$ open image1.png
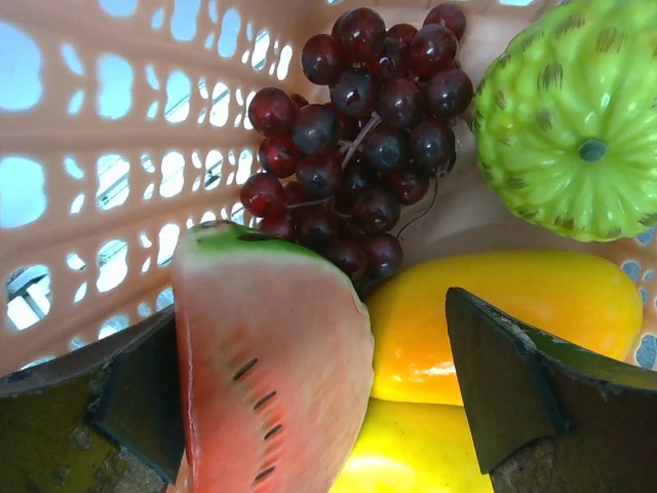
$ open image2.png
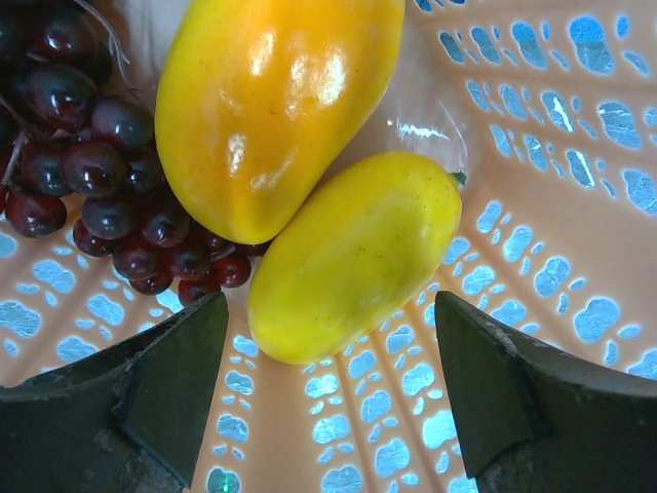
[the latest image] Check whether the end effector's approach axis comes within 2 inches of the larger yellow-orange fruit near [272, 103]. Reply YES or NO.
NO
